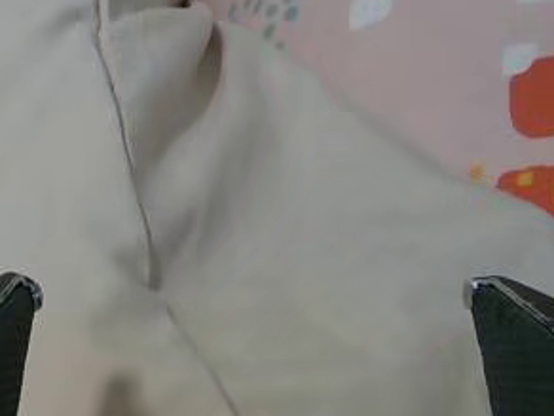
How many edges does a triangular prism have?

Nine edges

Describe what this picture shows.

A pale, creased piece of fabric with a seam or folded edge lies over a pink surface patterned with red, white and grey shapes, with dark gripper fingers at the left and right edges.

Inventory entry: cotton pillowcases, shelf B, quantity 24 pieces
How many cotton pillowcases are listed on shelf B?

24 pieces

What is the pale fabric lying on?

The pale fabric is lying on a pink patterned surface.

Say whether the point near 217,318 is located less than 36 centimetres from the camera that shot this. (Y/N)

Y

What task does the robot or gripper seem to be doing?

It seems to be handling the pale cloth, perhaps to pick it up or fold it.

